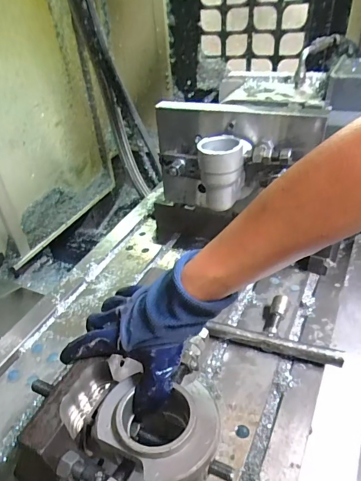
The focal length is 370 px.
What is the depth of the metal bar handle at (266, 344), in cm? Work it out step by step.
Edges: (206, 328), (343, 362)
True span ≈ 23.5 cm
Span in the image = sqrt((343 - 206)^2 + (362 - 328)^2) = 141 px
Depth = focal length * true span / span in the image = 370 * 23.5 / 141 = 61.7 cm
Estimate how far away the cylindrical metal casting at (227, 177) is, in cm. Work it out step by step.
Edges: (224, 134), (224, 211)
True span ≈ 13.2 cm
Span in the image = 211 - 134 = 77 px
Depth = focal length * true span / span in the image = 370 * 13.2 / 77 = 63.4 cm
